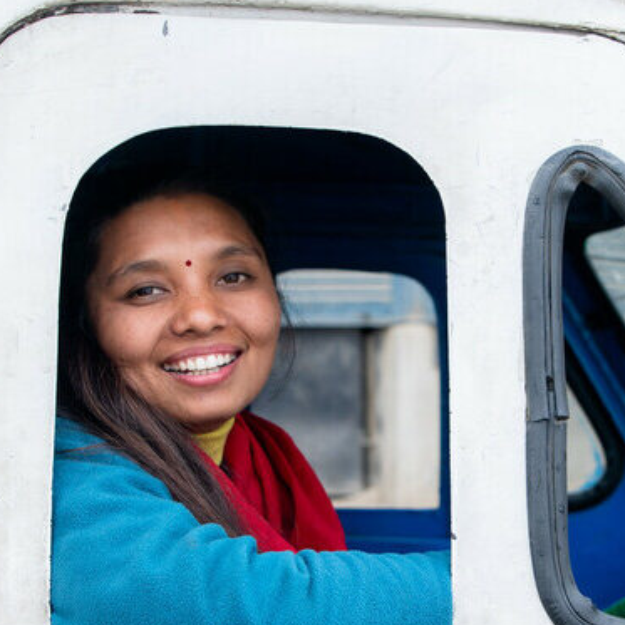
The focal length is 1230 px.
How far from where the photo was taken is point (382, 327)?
25.2 ft

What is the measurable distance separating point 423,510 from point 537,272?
157 centimetres

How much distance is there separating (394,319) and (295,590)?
6.13 metres

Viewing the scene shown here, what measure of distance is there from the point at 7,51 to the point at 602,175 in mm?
636

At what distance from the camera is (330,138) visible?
205cm

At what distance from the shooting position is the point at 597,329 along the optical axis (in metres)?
2.61

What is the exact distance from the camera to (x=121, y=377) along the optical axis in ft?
5.16

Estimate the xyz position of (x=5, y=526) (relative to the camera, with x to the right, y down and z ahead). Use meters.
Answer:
(-0.31, 0.22, 1.29)

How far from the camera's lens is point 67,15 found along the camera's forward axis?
1320 mm

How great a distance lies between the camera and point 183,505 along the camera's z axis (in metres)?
1.40

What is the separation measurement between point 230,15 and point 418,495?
8.38 feet

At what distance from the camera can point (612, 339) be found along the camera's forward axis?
2.61 meters

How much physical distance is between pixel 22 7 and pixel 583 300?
5.17 feet

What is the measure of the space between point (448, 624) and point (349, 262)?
4.69ft

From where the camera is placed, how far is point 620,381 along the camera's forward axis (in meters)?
2.65

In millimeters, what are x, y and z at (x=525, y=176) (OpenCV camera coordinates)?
(228, -145, 1311)

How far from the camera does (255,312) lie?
1681 millimetres

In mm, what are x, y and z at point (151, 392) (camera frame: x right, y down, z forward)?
(-203, 103, 1593)
